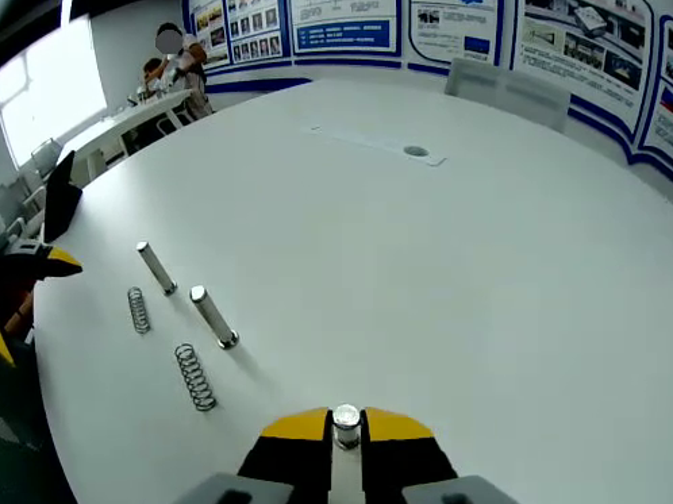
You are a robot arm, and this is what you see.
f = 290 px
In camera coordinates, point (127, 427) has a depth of 0.140m.
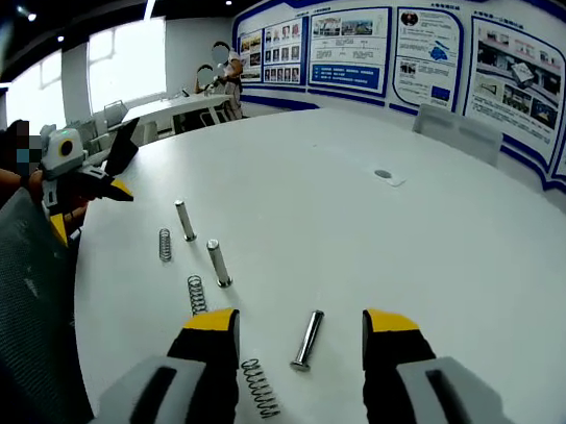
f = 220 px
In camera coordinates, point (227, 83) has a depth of 2.258m.
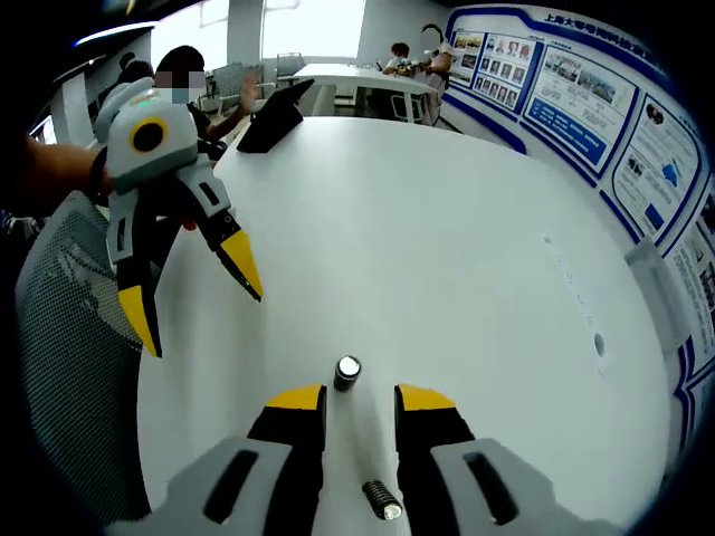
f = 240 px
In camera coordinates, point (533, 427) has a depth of 0.154m.
